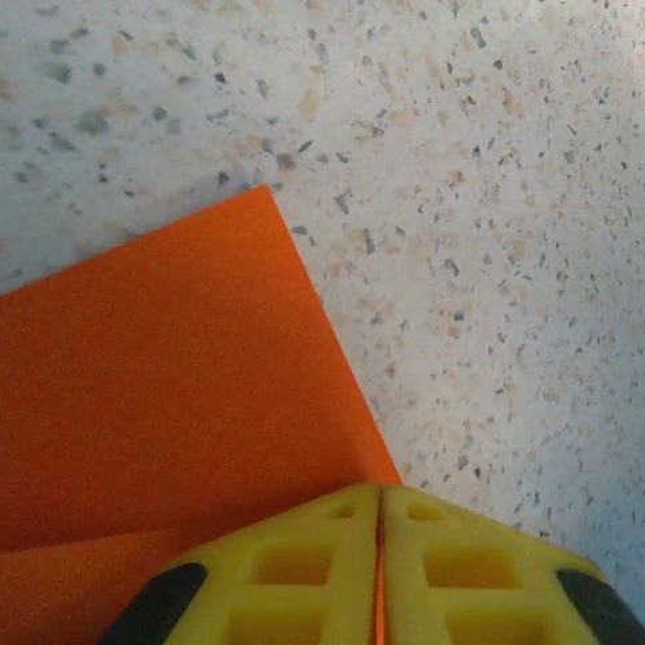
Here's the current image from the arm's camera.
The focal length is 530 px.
As viewed from the wrist camera, by how much is the orange paper at (156, 397) above or below the gripper's line (centimetres)? A rough figure will do.
Up: 3 centimetres
Give me the range from the camera to the orange paper at (156, 397). Report lengths in centimetres. A rough figure will do.
8 centimetres
Compute the lateral displacement of the orange paper at (156, 397) from the center of the fingertips. Report lengths in centimetres. A rough figure will do.
Left: 3 centimetres
